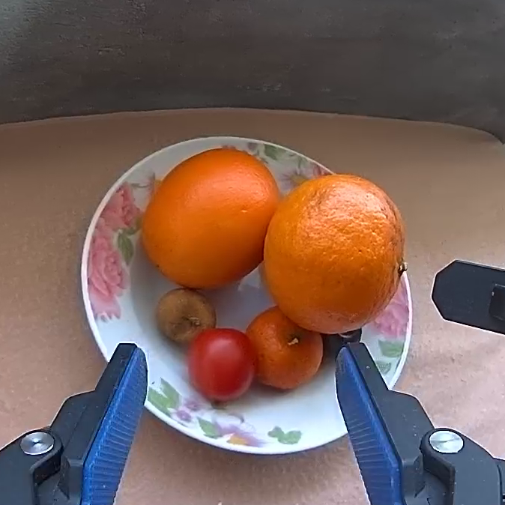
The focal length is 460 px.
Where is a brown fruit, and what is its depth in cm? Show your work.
Location: (186, 315)
Edge pixels: (159, 331), (206, 298)
Span in the image = √((206 − 159)² + (331 − 298)²) = 57 px
Real span ≈ 2.8 cm
Distance from the camera = focal length × real span ÷ span in the image = 460 × 2.8 ÷ 57 = 22.6 cm
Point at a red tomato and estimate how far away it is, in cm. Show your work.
Location: (222, 363)
Edge pixels: (221, 328), (221, 404)
Span in the image = 404 − 328 = 76 px
Real span ≈ 3.5 cm
Distance from the camera = focal length × real span ÷ span in the image = 460 × 3.5 ÷ 76 = 21.2 cm
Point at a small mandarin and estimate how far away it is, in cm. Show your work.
Location: (287, 348)
Edge pixels: (245, 330), (315, 376)
Span in the image = √((315 − 245)² + (376 − 330)²) = 84 px
Real span ≈ 4.1 cm
Distance from the camera = focal length × real span ÷ span in the image = 460 × 4.1 ÷ 84 = 22.5 cm
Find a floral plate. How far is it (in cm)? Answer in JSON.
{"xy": [109, 292], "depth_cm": 21.2}
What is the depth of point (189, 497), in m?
0.192
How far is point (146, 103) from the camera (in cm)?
27.7
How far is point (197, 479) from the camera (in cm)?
19.8
